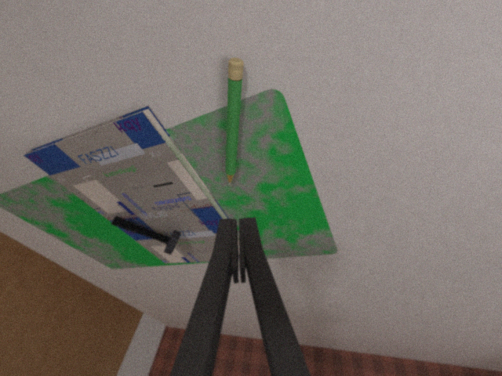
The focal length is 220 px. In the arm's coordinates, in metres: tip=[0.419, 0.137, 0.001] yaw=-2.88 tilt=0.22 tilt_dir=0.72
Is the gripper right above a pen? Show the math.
Pen: at (233, 113)
Going straight down, the gripper lands at: (259, 132)
Offset right in the image: about -0.017 m
Offset up in the image: about 0.019 m
Image right, in the arm's axes = (cos(yaw), sin(yaw)) = (cos(-2.88), sin(-2.88)) = (-0.966, -0.259)
Image up, in the arm's axes = (-sin(yaw), cos(yaw)) = (0.259, -0.966)
Move = offset right * image right + offset up * image up = -0.017 * (-0.966, -0.259) + 0.019 * (0.259, -0.966) = (0.021, -0.014) m
New position = tip + move = (0.419, 0.137) + (0.021, -0.014) = (0.440, 0.123) m
Length of the move = sqrt(0.021^2 + (-0.014)^2) = 0.025 m
Lined up (within 0.02 m)? 0.025 >= 0.02, so no
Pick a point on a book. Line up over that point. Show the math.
Book: at (137, 182)
Going straight down, the gripper lands at: (259, 132)
Offset right in the image: about -0.120 m
Offset up in the image: about -0.060 m
Image right, in the arm's axes = (cos(yaw), sin(yaw)) = (cos(-2.88), sin(-2.88)) = (-0.966, -0.259)
Image up, in the arm's axes = (-sin(yaw), cos(yaw)) = (0.259, -0.966)
Move = offset right * image right + offset up * image up = -0.120 * (-0.966, -0.259) + (-0.060) * (0.259, -0.966) = (0.100, 0.089) m
New position = tip + move = (0.419, 0.137) + (0.100, 0.089) = (0.519, 0.226) m
Length of the move = sqrt(0.100^2 + 0.089^2) = 0.134 m
Already lined up (within 0.02 m)? 0.134 >= 0.02, so no
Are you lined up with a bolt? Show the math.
Bolt: at (149, 233)
Going straight down, the gripper lands at: (259, 132)
Offset right in the image: about -0.125 m
Offset up in the image: about -0.131 m
Image right, in the arm's axes = (cos(yaw), sin(yaw)) = (cos(-2.88), sin(-2.88)) = (-0.966, -0.259)
Image up, in the arm's axes = (-sin(yaw), cos(yaw)) = (0.259, -0.966)
Move = offset right * image right + offset up * image up = -0.125 * (-0.966, -0.259) + (-0.131) * (0.259, -0.966) = (0.087, 0.159) m
New position = tip + move = (0.419, 0.137) + (0.087, 0.159) = (0.506, 0.296) m
Length of the move = sqrt(0.087^2 + 0.159^2) = 0.181 m
Lined up (within 0.02 m)? 0.181 >= 0.02, so no
